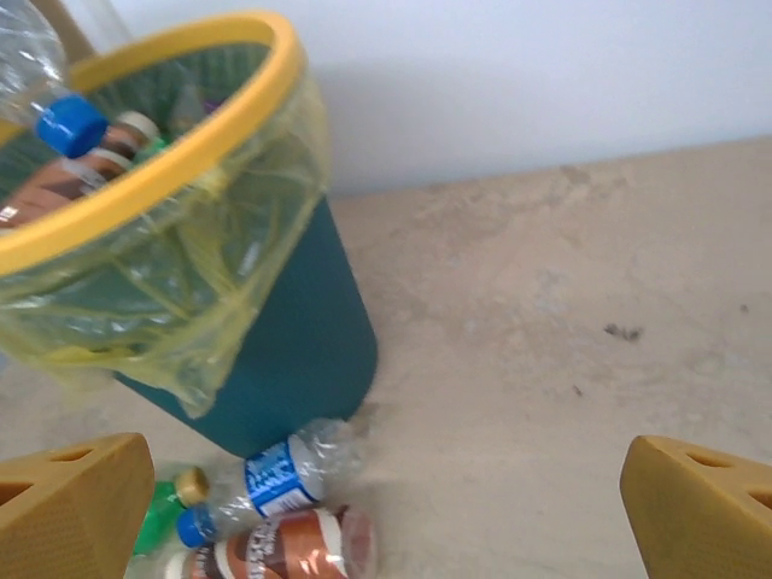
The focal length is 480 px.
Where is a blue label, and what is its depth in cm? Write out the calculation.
Position in the image: (274, 487)
Opposite edges: (249, 494), (296, 472)
Span in pixels = √((296 − 249)² + (494 − 472)²) = 52 px
Real span ≈ 4.0 cm
Distance = focal length × real span / span in pixels = 480 × 4.0 / 52 = 36.9 cm
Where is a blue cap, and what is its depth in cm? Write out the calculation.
Position in the image: (70, 126)
Opposite edges: (53, 147), (91, 104)
Span in pixels = √((91 − 53)² + (147 − 104)²) = 57 px
Real span ≈ 3.1 cm
Distance = focal length × real span / span in pixels = 480 × 3.1 / 57 = 26.1 cm
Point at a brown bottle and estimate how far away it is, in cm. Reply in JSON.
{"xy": [63, 181], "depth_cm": 32.0}
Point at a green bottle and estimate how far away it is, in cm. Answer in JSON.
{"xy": [186, 491], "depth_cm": 39.4}
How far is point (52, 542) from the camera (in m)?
0.069
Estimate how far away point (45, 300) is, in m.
0.227
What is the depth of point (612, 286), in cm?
46.4
